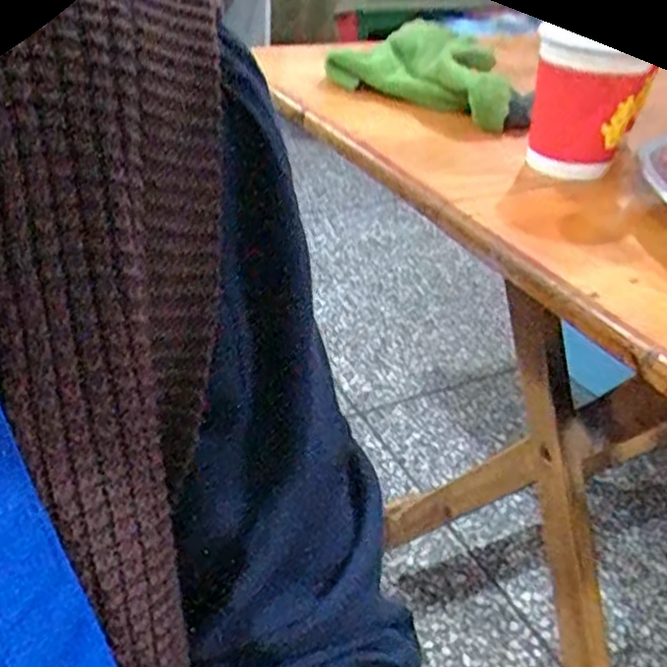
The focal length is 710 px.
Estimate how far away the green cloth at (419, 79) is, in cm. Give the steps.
Edge pixels: (327, 53), (509, 107)
Actual size ~ 15.8 cm
Size in pixels = sqrt((509 - 327)**2 + (107 - 53)**2) = 190 px
Distance = focal length * actual size / size in pixels = 710 * 15.8 / 190 = 59.0 cm
